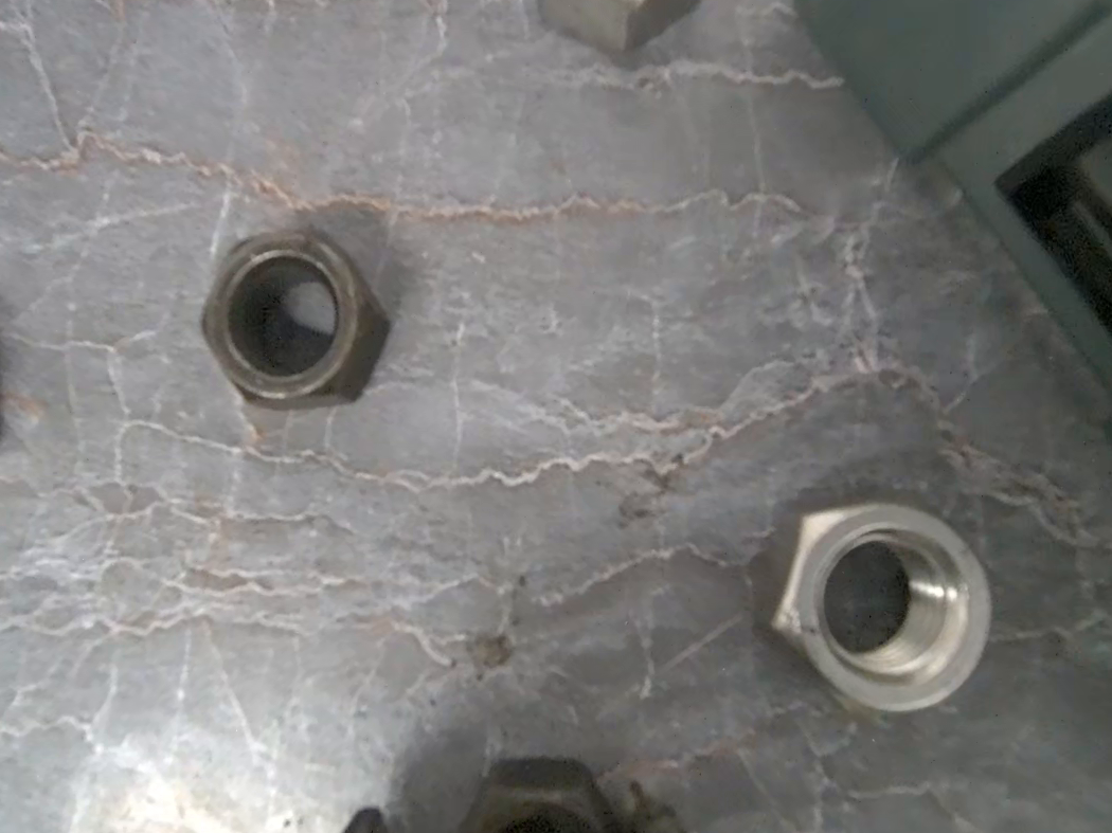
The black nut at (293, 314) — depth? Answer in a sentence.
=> Measured from the camera, the black nut at (293, 314) is 10.3 cm away.
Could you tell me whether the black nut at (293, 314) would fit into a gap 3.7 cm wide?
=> Yep
